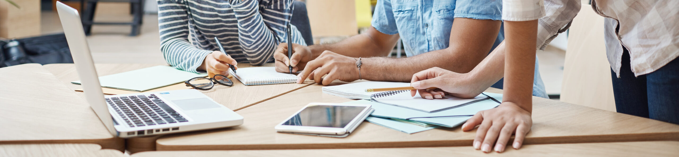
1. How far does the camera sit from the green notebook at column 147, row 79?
123.7 centimeters
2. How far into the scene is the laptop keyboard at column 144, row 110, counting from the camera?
86.9 centimeters
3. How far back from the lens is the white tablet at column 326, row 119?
84.0 centimeters
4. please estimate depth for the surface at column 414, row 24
163.3 centimeters
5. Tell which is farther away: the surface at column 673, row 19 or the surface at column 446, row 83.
The surface at column 446, row 83
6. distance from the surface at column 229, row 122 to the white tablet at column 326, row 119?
15.6 centimeters
